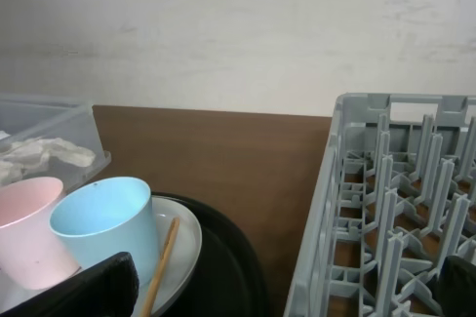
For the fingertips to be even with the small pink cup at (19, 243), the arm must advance 4.8 in.
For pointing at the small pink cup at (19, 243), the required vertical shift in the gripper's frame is down.
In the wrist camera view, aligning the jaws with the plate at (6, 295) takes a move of 9.7 in left and 6.2 in down.
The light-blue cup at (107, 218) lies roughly 9.8 in from the fingertips.
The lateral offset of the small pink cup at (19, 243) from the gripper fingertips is 8.3 in left.
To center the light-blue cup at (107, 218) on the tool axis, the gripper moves 6.4 in left and 3.9 in down.
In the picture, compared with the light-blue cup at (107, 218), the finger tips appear lower.
